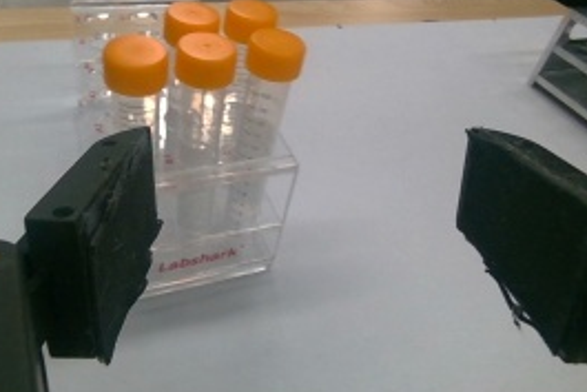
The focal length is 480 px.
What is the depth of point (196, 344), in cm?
20.7
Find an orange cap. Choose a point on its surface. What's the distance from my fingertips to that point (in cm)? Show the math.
Where the fingertips would meet: pixel (299, 184), depth: about 11.4 cm
Orange cap: pixel (134, 52), depth: about 15.2 cm
Forward = object depth - fingertip depth = 15.2 - 11.4 = 3.8 cm
Right of the fingertips: about -4.9 cm
Down from the fingertips: about -3.9 cm
Distance = sqrt(forward^2 + right^2 + down^2) = sqrt(3.8^2 + (-4.9)^2 + (-3.9)^2) = 7.3 cm
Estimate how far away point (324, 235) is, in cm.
26.3
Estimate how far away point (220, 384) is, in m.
0.20
